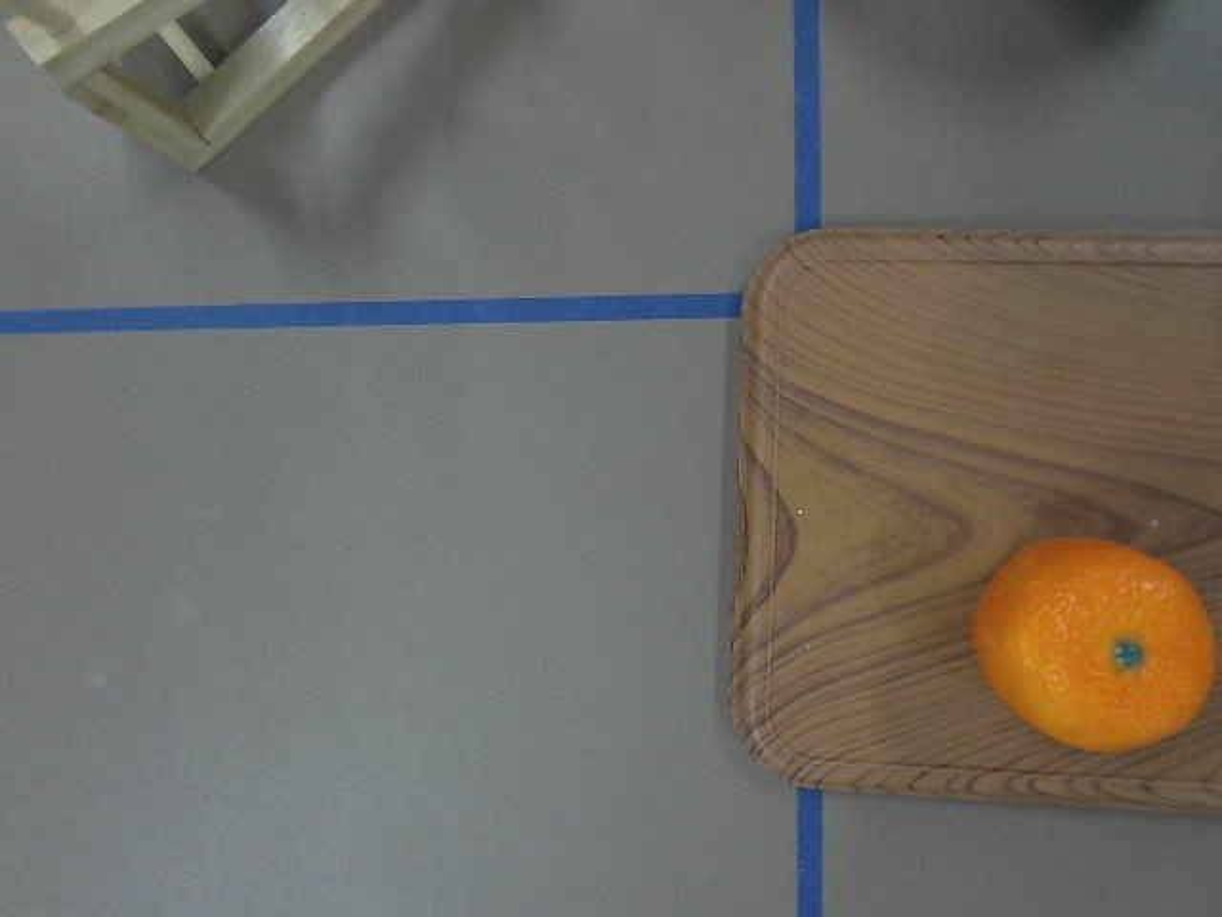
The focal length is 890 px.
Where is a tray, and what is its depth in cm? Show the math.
Pixel: (965, 396)
Endpoints: (975, 797), (985, 234)
Size in the image = √((985 − 975)² + (797 − 234)²) = 563 px
Real size ≈ 21.3 cm
Distance from the camera = focal length × real size ÷ size in the image = 890 × 21.3 ÷ 563 = 33.7 cm
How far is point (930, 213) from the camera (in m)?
0.343
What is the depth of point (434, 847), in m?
0.366
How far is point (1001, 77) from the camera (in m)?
0.339
